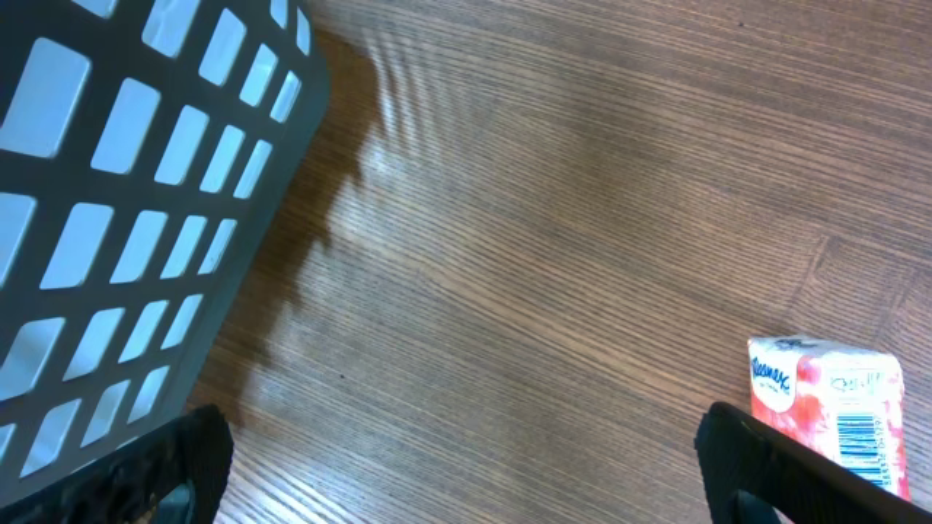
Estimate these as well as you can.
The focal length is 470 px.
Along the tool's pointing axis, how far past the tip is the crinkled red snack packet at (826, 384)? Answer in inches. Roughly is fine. ~2 inches
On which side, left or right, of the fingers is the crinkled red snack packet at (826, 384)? right
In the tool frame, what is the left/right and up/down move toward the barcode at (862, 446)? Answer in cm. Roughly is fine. 14 centimetres right / 5 centimetres down
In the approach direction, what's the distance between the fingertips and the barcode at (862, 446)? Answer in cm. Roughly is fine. ~5 centimetres
